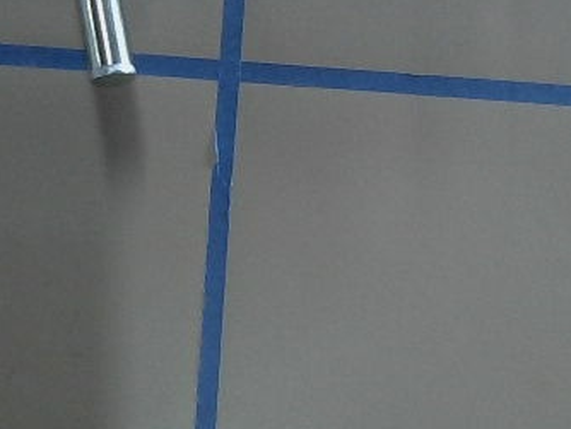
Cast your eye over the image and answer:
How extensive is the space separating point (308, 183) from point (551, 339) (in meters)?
0.14

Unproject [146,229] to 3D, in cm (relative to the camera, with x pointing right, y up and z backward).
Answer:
(-6.6, -0.7, -37.3)

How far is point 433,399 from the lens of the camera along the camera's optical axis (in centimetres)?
38.2

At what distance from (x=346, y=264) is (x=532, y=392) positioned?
111mm

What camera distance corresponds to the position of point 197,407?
37.5 centimetres

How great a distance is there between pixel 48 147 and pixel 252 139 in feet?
0.31

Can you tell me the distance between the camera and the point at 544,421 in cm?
38.5

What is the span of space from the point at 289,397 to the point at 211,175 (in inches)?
4.42

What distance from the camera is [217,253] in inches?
14.75

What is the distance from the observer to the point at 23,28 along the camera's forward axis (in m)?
0.37

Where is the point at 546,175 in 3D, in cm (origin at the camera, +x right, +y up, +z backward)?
(12.7, 1.9, -38.3)

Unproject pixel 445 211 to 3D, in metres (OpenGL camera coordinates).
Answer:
(0.077, 0.002, -0.381)

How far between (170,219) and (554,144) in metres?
0.19

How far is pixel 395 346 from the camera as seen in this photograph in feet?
1.25

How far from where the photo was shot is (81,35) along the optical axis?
1.211 feet

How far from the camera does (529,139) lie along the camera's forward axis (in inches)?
15.05

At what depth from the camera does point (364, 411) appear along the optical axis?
38.0 cm

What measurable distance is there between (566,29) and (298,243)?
16.7cm
